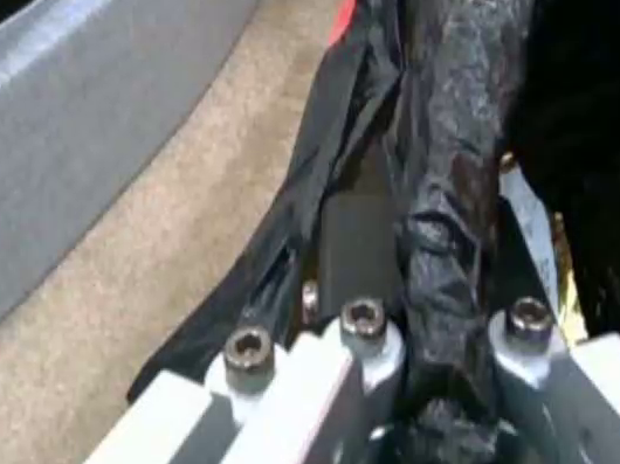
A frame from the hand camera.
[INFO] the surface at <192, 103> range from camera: 28 in
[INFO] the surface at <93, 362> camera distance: 21 in
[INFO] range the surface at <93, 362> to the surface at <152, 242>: 4 in
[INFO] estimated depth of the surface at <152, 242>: 24 in
